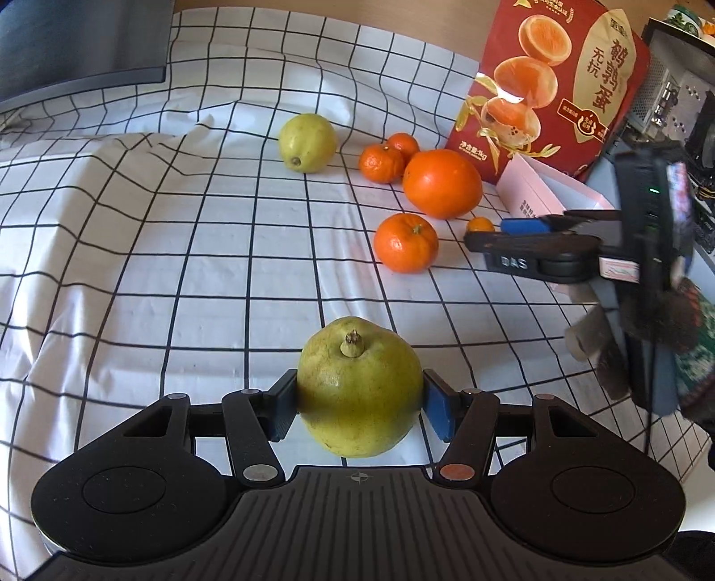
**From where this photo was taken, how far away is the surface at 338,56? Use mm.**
approx. 362 millimetres

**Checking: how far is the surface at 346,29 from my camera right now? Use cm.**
approx. 33.4 centimetres

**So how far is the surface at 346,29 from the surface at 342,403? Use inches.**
approx. 17.4 inches

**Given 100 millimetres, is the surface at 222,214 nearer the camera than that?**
no

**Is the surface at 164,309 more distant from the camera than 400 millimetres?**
no

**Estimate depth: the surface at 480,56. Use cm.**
approx. 37.8 centimetres

